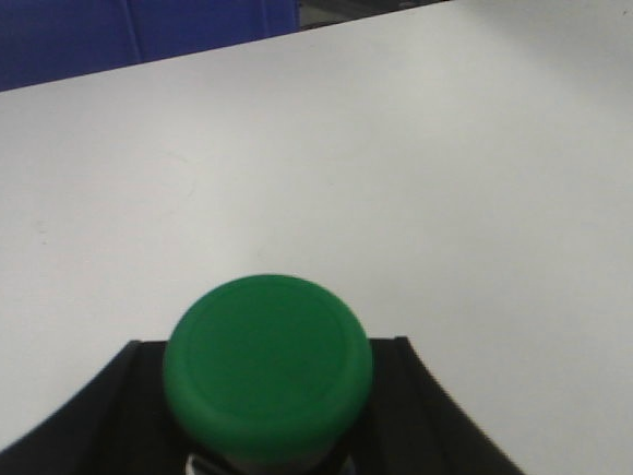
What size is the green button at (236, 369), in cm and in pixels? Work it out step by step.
Real size ≈ 3.6 cm
Edge pixels: (164, 369), (371, 369)
Size in pixels = 371 − 164 = 207 px
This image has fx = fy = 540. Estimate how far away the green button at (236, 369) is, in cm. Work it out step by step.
Depth = focal length × real size ÷ size in pixels = 540 × 3.6 ÷ 207 = 9.4 cm
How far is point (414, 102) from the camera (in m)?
0.299
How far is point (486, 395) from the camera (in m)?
0.171
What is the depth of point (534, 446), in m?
0.158
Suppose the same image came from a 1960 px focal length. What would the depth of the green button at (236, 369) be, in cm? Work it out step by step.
Depth = focal length × real size ÷ size in pixels = 1960 × 3.6 ÷ 207 = 34.1 cm
